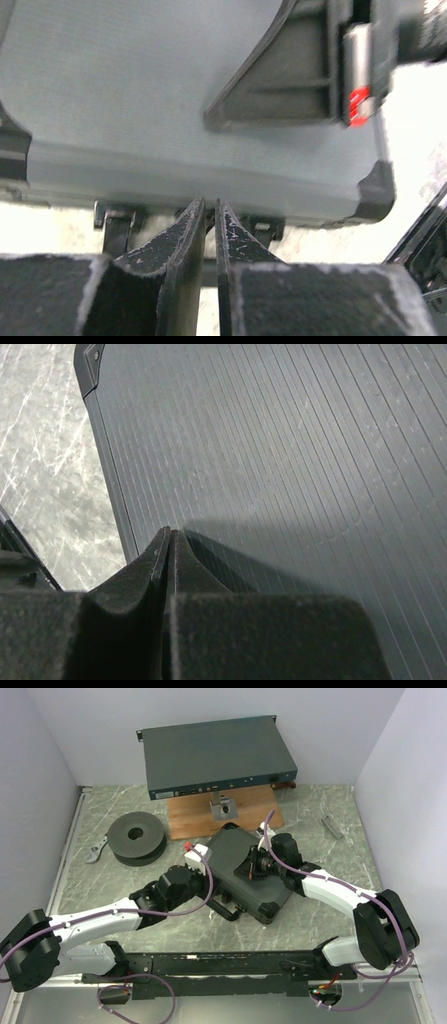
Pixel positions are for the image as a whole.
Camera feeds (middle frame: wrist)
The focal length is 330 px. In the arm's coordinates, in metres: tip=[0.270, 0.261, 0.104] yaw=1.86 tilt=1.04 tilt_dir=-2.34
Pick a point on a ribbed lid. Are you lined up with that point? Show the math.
Ribbed lid: at (329, 428)
Going straight down, the gripper lands at: (174, 536)
Error right in the picture ≈ 0.066 m
Error up in the picture ≈ 0.041 m
Picture right, in the arm's axes = (cos(yaw), sin(yaw)) = (cos(1.86), sin(1.86)) = (-0.285, 0.958)
Picture up, in the arm's axes = (-sin(yaw), cos(yaw)) = (-0.958, -0.285)
Move = error right × picture right + error up × picture up = 0.066 × (-0.285, 0.958) + 0.041 × (-0.958, -0.285) = (-0.058, 0.052) m
Goal = tip + move = (0.270, 0.261) + (-0.058, 0.052) = (0.212, 0.313) m
Distance to move = √((-0.058)² + 0.052²) = 0.078 m
Lined up (within 0.02 m)? 0.078 ≥ 0.02, so no
